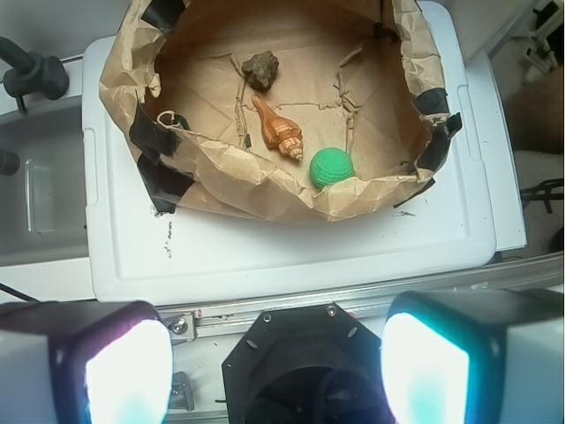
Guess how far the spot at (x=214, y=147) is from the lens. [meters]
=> About 0.173 m
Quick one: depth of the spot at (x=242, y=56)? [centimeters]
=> About 30.2 cm
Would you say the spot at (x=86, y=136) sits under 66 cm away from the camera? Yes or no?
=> Yes
